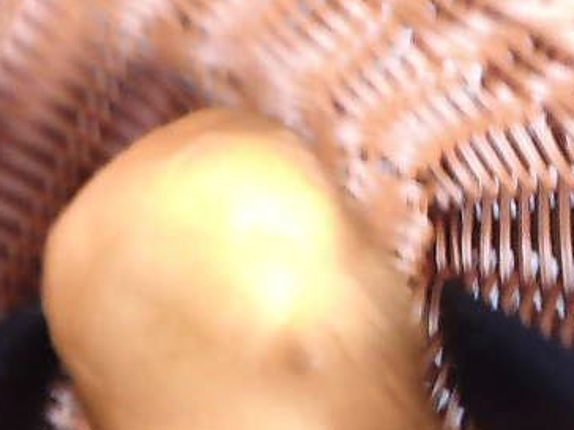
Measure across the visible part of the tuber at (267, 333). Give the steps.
True size ≈ 5.1 cm
Opposite edges: (70, 375), (414, 303)
Apparent size = √((414 - 70)² + (375 - 303)²) = 351 px
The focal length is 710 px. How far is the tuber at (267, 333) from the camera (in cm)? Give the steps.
Distance from the camera = focal length · true size / apparent size = 710 · 5.1 / 351 = 10.3 cm
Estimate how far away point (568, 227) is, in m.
0.186
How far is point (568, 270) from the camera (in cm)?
18.3
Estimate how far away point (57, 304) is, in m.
0.101
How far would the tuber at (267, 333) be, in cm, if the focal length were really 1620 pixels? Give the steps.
Distance from the camera = focal length · true size / apparent size = 1620 · 5.1 / 351 = 23.5 cm
